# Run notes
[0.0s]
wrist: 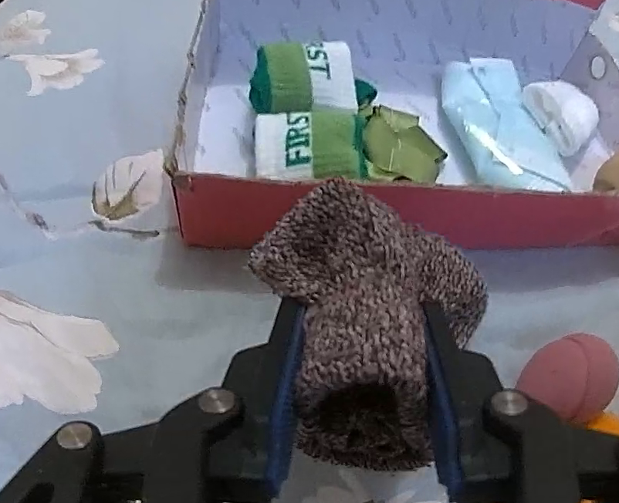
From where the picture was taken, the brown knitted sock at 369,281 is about 4.2 in away.
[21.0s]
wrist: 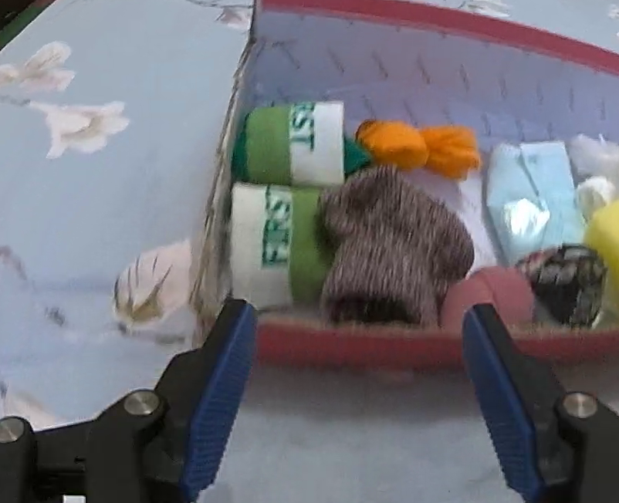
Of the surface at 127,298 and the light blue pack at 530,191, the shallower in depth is the surface at 127,298.
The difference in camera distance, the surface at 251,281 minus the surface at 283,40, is -1.7 in.
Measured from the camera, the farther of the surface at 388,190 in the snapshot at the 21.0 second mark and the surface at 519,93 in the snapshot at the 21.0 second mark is the surface at 519,93 in the snapshot at the 21.0 second mark.
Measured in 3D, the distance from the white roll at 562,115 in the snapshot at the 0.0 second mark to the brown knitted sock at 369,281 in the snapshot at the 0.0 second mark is 8.6 in.
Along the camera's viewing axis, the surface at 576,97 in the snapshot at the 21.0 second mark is 10.4 in out.
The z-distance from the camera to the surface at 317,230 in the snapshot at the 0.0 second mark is 4.5 in.
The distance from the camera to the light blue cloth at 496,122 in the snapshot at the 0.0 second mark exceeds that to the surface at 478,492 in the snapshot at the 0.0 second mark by 7.1 in.
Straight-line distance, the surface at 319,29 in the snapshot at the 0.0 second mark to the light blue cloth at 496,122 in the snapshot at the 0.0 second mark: 5.3 in.
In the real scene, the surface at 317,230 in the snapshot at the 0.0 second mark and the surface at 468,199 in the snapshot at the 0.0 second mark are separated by 3.8 in, point to point.
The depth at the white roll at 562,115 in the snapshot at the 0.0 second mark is 9.8 in.
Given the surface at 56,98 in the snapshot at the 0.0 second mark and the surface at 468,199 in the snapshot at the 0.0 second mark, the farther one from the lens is the surface at 56,98 in the snapshot at the 0.0 second mark.
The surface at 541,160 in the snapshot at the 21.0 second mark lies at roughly 9.9 in from the camera.
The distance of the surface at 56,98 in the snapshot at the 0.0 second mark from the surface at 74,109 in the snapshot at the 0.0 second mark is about 0.8 in.
